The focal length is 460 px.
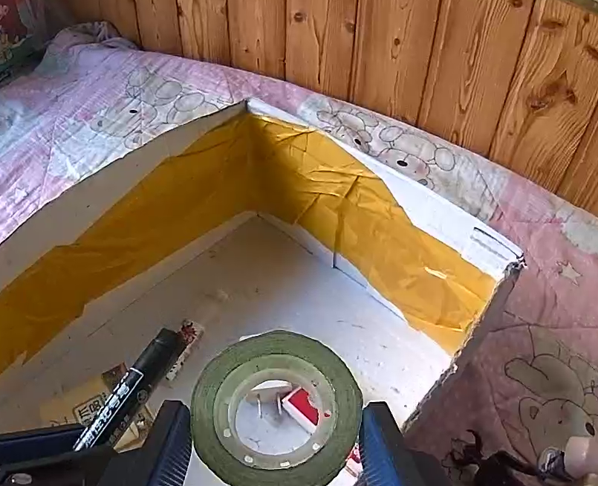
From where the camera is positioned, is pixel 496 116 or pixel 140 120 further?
pixel 140 120

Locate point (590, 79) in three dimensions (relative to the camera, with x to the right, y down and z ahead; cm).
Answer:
(28.6, -16.8, 36.3)

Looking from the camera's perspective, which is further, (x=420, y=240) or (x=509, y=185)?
(x=509, y=185)

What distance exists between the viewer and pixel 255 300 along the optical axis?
0.345 metres

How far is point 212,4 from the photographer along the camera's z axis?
1.791ft

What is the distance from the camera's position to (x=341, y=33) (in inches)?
19.24

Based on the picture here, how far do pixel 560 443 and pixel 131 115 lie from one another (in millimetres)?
558

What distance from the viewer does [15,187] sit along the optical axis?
43.7cm

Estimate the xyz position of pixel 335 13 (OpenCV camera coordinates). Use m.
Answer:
(0.044, -0.264, 0.475)

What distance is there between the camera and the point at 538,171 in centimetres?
46.1

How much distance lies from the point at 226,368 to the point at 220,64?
0.575 m

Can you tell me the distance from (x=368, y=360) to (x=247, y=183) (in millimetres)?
170

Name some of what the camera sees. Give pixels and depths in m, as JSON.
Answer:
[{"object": "green tape roll", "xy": [206, 411], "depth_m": 0.116}, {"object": "wood-panelled wall", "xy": [422, 29], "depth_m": 0.436}, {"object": "marker", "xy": [133, 386], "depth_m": 0.165}]

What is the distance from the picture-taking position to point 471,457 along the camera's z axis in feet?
0.873

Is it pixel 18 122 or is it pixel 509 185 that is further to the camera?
pixel 18 122

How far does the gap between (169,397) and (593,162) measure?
0.467 meters

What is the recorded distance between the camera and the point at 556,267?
0.384m

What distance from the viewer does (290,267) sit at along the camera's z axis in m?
0.369
